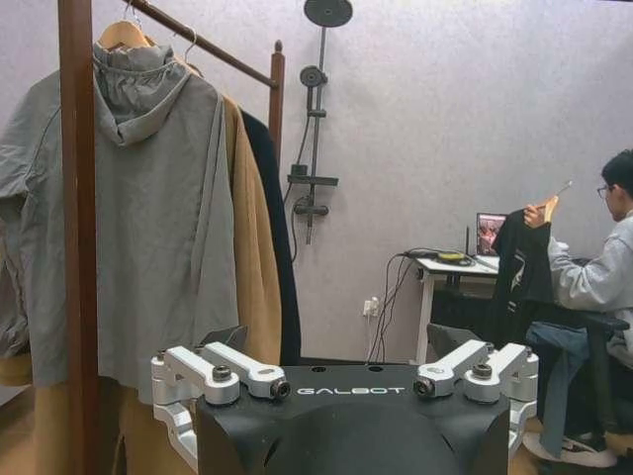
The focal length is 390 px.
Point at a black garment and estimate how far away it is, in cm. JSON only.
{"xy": [524, 281], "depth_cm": 136.9}
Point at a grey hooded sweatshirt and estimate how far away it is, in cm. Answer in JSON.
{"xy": [165, 259], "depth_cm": 73.3}
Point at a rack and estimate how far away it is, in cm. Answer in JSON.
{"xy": [86, 246], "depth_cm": 70.3}
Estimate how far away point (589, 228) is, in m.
2.23
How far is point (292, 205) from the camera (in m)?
2.20
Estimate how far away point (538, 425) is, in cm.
154.9
